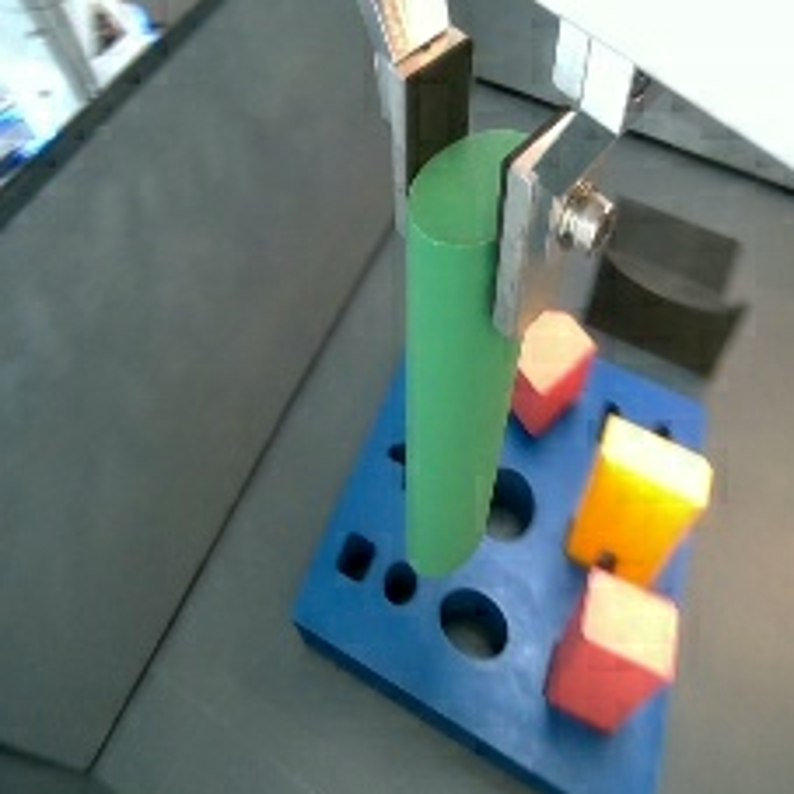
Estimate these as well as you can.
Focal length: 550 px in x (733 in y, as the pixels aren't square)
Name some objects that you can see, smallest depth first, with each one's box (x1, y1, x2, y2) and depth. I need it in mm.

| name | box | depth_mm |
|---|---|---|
| red block | [546, 570, 679, 731] | 242 |
| yellow block | [567, 416, 714, 588] | 285 |
| red block | [511, 311, 598, 434] | 376 |
| dark gray curved block | [584, 199, 745, 374] | 530 |

